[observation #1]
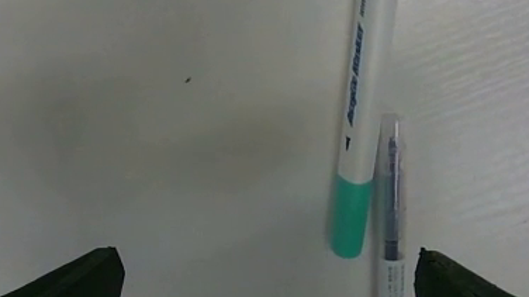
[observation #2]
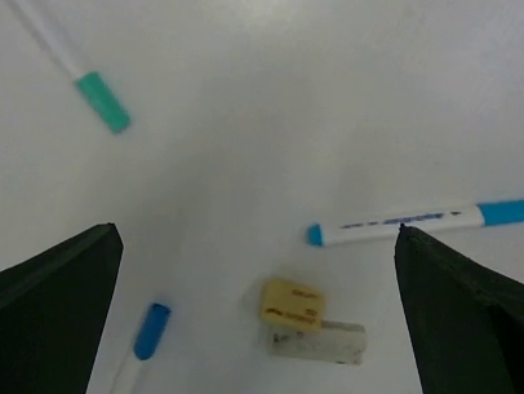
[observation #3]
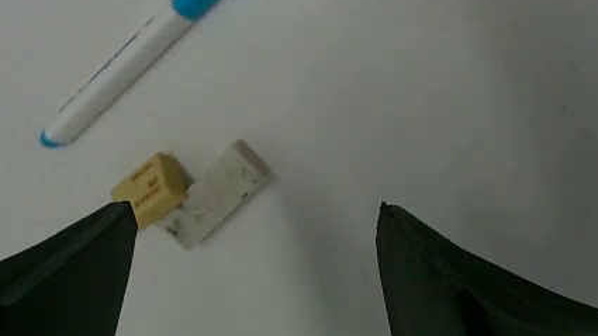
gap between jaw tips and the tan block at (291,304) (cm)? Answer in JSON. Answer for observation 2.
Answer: {"value_cm": 13.0}
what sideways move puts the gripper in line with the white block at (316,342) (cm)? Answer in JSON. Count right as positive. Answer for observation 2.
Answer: {"right_cm": 3.0}
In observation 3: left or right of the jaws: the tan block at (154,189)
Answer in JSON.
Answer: {"value": "left"}
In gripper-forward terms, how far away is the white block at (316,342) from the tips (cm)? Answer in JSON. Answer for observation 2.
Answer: {"value_cm": 2.7}
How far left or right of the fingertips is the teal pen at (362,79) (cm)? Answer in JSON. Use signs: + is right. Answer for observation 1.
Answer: {"right_cm": 3.2}
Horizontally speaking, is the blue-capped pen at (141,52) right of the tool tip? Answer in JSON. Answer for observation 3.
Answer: {"value": false}
